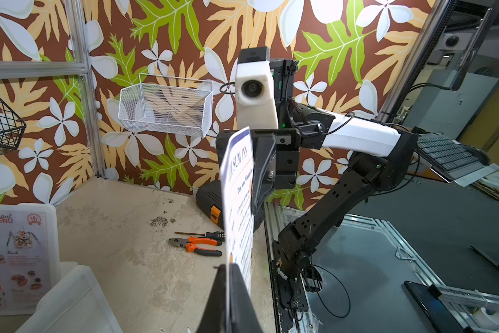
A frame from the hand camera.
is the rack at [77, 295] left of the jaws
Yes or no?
yes
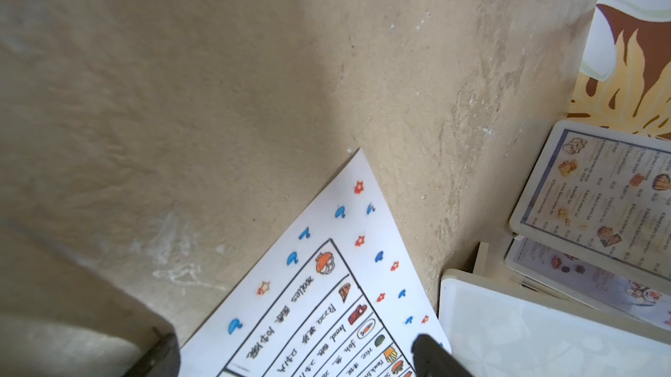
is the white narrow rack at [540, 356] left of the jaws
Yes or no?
no
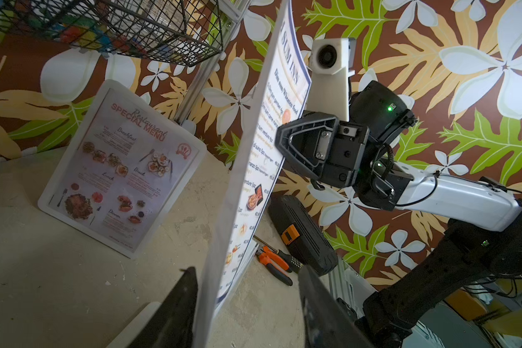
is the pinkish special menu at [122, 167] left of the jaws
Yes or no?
yes
